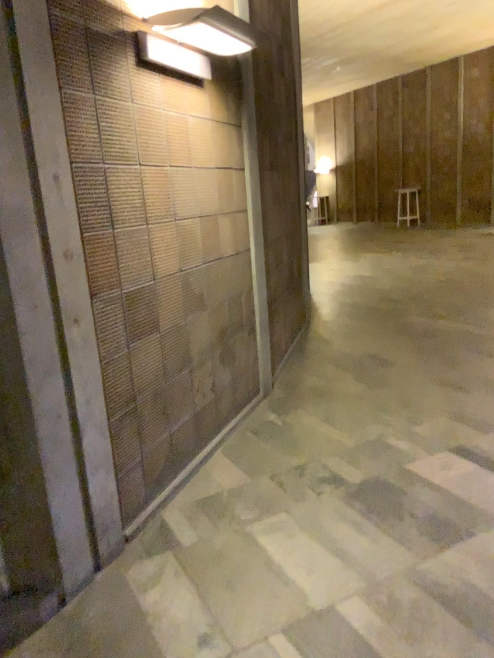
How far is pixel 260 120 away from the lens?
13.3ft

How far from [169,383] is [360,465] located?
110 centimetres

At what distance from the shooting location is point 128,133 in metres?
2.26

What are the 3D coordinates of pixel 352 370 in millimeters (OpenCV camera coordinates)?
(859, 390, 4340)

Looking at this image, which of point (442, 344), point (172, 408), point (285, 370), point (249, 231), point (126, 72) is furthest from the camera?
point (442, 344)

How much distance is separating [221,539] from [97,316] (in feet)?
3.53

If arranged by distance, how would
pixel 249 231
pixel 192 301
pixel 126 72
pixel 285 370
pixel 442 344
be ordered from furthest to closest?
pixel 442 344
pixel 285 370
pixel 249 231
pixel 192 301
pixel 126 72

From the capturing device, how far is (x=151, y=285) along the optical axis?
8.05ft

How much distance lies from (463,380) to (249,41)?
2.72 meters

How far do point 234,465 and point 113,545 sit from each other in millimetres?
874

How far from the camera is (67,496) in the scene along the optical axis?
195 centimetres

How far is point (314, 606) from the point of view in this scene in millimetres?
1874

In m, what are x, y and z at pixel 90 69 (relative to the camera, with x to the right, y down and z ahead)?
(-0.59, -0.95, 2.02)

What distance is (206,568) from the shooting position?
6.94 ft

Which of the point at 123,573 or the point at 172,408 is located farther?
the point at 172,408

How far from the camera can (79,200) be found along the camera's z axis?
201 centimetres

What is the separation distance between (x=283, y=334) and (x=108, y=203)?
8.89ft

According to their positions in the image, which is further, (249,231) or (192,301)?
(249,231)

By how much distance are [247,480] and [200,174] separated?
1630 millimetres

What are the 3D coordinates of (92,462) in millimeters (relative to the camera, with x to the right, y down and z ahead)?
(-589, 542, 2070)

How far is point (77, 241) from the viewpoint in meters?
1.97

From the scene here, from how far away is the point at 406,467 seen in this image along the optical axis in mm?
2781
